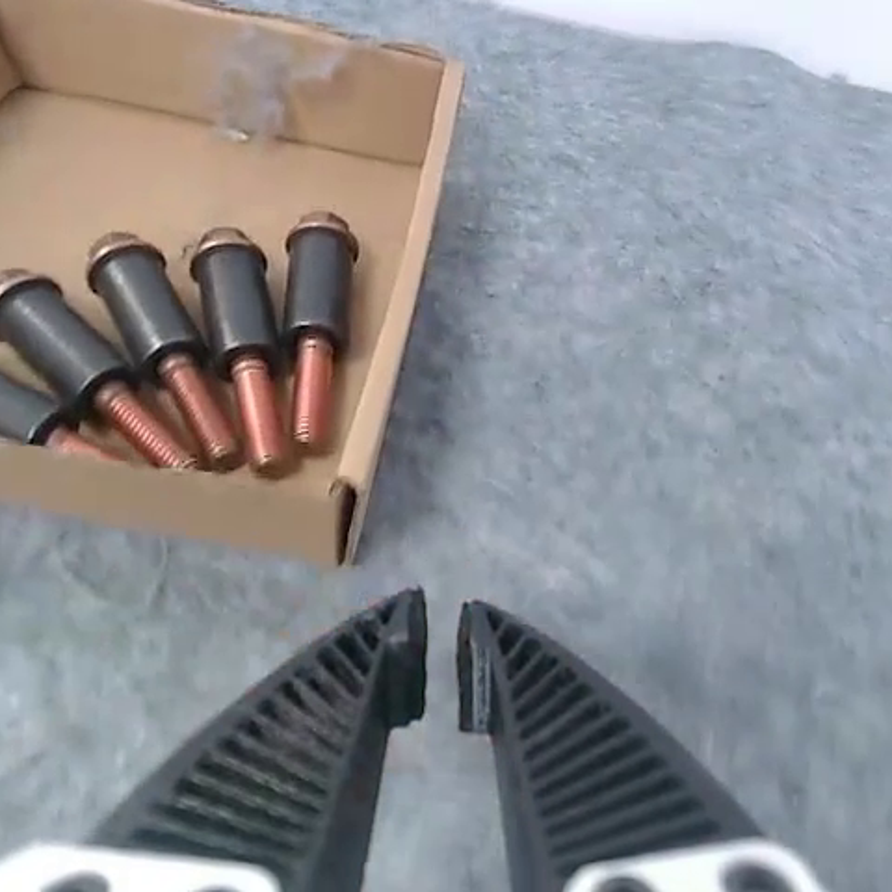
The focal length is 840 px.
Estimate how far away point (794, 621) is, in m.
0.205
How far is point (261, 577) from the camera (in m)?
0.192
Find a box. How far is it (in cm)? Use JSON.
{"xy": [60, 121], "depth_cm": 27.5}
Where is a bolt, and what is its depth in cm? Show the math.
Pixel: (125, 268)
Opposite edges: (106, 235), (235, 465)
Size in the image = √((235 − 106)² + (465 − 235)²) = 264 px
Physical size ≈ 7.2 cm
Distance = focal length × physical size / size in the image = 840 × 7.2 / 264 = 22.9 cm
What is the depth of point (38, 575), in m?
0.185
